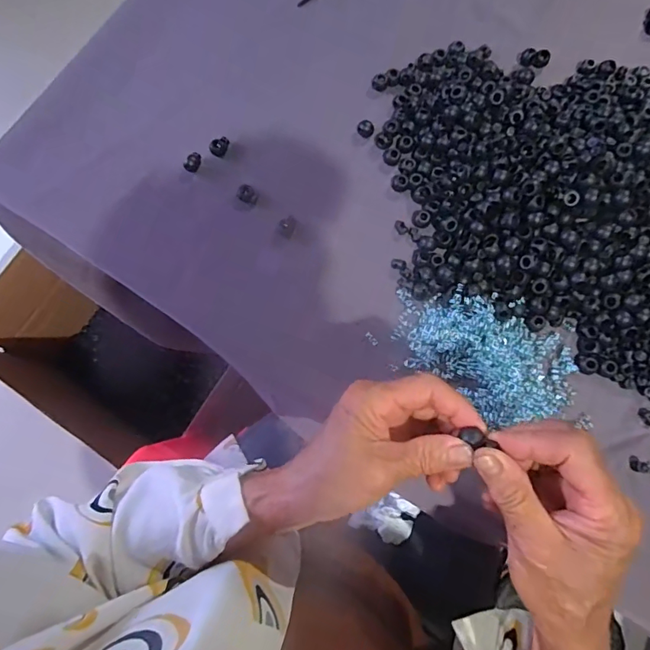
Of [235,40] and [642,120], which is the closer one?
[642,120]

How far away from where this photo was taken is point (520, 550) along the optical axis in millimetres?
240

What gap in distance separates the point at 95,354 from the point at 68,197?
0.48 meters

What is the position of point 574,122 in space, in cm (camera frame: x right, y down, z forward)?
(21.8, -17.7, 39.7)

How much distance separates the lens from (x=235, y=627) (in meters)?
0.24

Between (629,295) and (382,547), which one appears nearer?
(629,295)

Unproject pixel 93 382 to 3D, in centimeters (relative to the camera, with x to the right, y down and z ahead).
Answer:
(-40.2, 9.9, 81.0)

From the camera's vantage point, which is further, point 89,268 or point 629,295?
point 89,268

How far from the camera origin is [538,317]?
397 millimetres

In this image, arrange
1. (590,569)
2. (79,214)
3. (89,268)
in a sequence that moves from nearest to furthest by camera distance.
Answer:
1. (590,569)
2. (79,214)
3. (89,268)

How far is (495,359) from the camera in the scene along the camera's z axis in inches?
15.17

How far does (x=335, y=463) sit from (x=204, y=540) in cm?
10.2

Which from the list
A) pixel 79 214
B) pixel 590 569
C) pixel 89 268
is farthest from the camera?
pixel 89 268

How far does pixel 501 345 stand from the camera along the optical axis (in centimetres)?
38.7

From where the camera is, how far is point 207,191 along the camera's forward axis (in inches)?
16.85

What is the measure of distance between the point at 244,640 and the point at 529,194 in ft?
1.21

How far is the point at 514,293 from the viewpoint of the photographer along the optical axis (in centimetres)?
39.2

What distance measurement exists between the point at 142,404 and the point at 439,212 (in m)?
0.61

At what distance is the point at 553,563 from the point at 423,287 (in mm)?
229

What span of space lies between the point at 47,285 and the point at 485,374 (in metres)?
0.68

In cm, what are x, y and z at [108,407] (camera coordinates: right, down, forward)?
(-36.4, 13.9, 78.6)

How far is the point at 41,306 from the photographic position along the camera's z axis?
750 mm

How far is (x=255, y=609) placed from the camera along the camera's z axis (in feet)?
0.86
